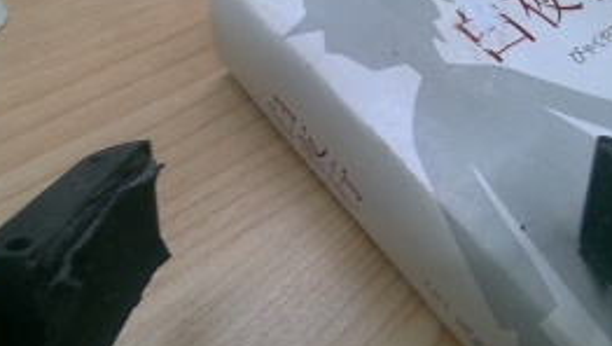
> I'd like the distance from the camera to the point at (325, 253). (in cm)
14.1 centimetres
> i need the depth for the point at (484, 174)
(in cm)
11.0 centimetres
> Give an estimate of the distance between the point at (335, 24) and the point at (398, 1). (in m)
0.021 metres
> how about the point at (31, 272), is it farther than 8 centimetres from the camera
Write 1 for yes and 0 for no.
0
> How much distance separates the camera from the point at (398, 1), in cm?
13.6 centimetres
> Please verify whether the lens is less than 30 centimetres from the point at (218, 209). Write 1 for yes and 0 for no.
1
